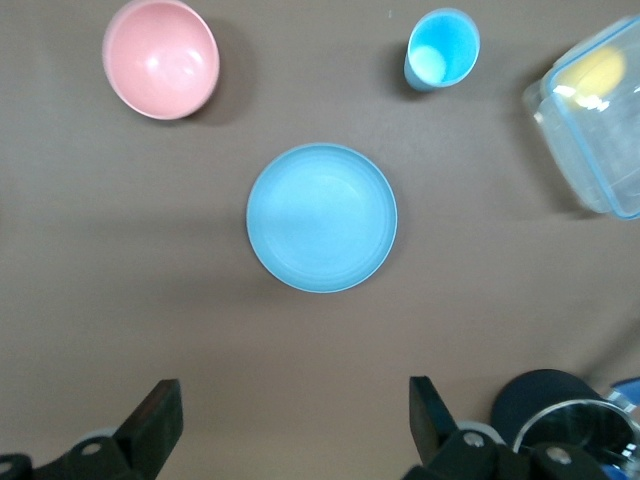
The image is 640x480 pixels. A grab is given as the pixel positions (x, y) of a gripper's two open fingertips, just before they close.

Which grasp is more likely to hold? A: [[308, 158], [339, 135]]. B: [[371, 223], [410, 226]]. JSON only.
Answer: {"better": "B", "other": "slips"}

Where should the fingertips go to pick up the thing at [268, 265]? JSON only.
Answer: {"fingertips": [[374, 233], [402, 235]]}

